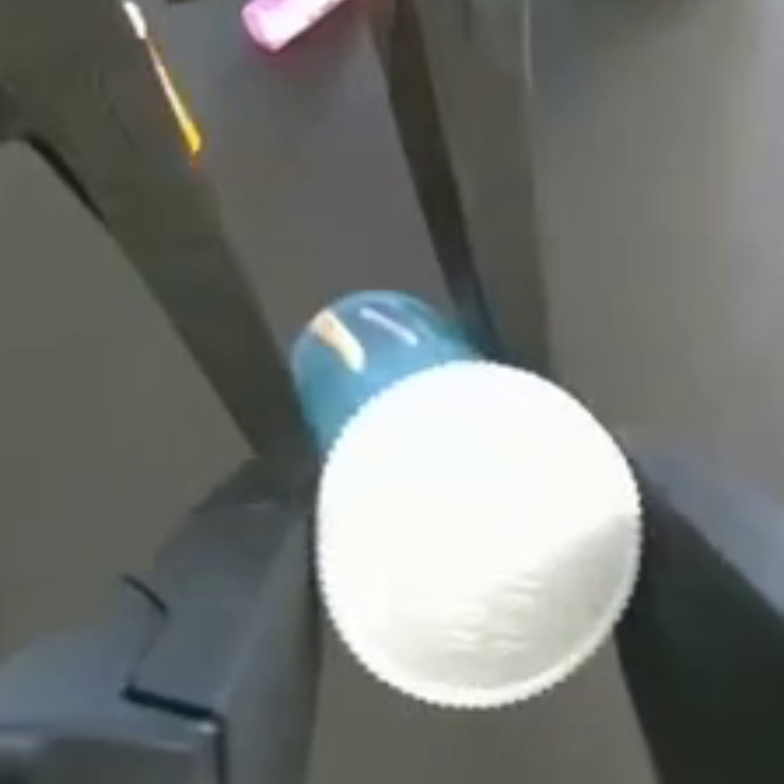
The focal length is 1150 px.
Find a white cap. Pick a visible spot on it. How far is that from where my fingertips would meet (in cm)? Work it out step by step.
Where the fingertips would meet: pixel (496, 498), depth ≈ 10.9 cm
White cap: pixel (477, 533), depth ≈ 9.0 cm
Ahead = object depth − fingertip depth = 9.0 − 10.9 = -1.9 cm
Right of the fingertips ≈ -0.3 cm
Down from the fingertips ≈ 0.0 cm
Straight-line distance = √(ahead² + right² + down²) = √((-1.9)² + (-0.3)² + 0.0²) = 1.9 cm
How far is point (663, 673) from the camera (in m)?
0.09
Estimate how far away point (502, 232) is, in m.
0.12
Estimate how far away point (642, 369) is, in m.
0.43
